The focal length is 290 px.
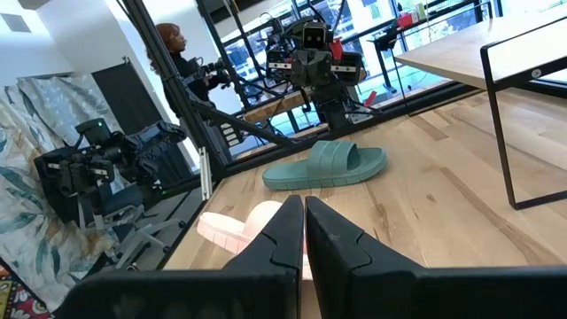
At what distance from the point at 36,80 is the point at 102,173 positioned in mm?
2652

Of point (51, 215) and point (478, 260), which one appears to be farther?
point (51, 215)

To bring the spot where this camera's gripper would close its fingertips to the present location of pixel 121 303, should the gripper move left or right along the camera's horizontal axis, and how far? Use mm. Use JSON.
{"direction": "left", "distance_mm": 31}

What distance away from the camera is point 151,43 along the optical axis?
0.72 meters

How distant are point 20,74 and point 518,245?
152.46 inches

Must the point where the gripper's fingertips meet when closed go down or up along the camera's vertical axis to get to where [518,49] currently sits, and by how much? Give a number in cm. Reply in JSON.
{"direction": "up", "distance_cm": 12.0}

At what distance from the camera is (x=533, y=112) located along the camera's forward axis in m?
0.48

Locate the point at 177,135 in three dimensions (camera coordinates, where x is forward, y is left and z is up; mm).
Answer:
(902, 329, 73)

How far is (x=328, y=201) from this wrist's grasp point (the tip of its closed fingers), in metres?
0.39

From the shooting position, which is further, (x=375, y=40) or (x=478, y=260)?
(x=375, y=40)

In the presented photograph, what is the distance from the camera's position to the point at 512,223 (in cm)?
29.6

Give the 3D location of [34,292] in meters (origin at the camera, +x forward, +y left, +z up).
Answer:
(2.050, 1.780, -0.960)

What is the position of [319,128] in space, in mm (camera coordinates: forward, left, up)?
(836, -104, 88)

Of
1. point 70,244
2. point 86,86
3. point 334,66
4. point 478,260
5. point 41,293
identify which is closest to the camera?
point 478,260

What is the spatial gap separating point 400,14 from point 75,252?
404.3 cm

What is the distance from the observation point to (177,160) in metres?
0.95

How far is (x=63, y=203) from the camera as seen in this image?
2368 millimetres

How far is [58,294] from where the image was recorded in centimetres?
222.0

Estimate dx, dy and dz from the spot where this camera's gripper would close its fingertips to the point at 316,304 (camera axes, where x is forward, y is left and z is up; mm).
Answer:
(189, -24, -132)

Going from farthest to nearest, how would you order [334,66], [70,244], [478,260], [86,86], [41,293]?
[86,86], [70,244], [41,293], [334,66], [478,260]

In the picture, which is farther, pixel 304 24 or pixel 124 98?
pixel 124 98

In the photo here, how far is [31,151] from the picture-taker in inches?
91.73

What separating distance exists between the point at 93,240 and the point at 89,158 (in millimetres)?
2303

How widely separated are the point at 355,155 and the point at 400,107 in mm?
255

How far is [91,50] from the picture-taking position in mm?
3332

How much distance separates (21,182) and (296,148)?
2.47 metres

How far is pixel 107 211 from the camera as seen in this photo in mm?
2197
